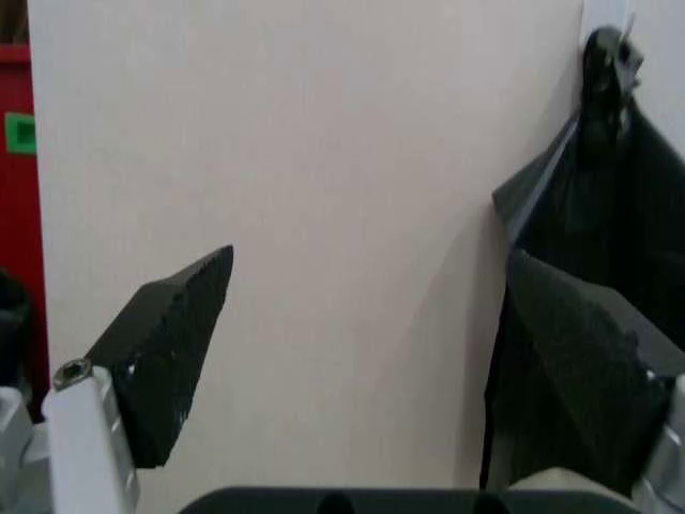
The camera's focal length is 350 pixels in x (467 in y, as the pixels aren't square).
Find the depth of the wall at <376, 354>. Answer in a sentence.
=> The wall at <376, 354> sits 41.2 cm from the camera.
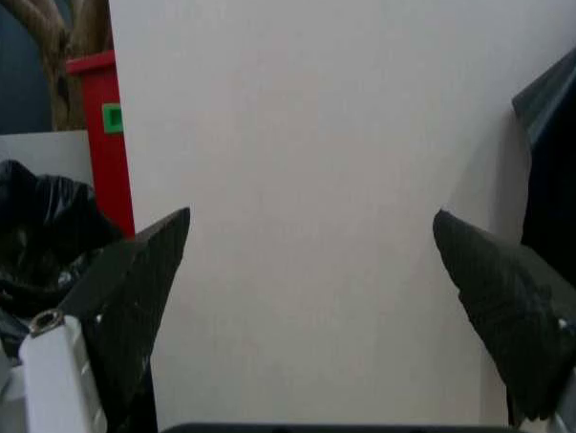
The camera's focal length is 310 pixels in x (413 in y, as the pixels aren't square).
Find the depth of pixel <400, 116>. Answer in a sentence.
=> Pixel <400, 116> sits 38.1 cm from the camera.
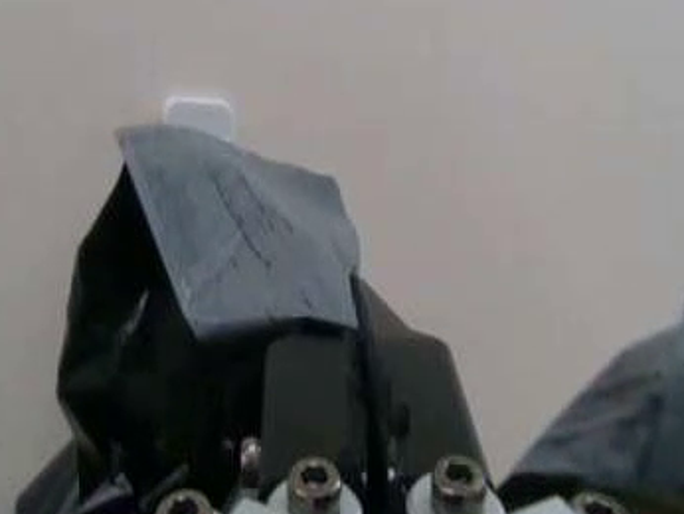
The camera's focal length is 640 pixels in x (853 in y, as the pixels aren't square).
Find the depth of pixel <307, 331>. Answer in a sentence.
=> Pixel <307, 331> sits 12.8 cm from the camera.
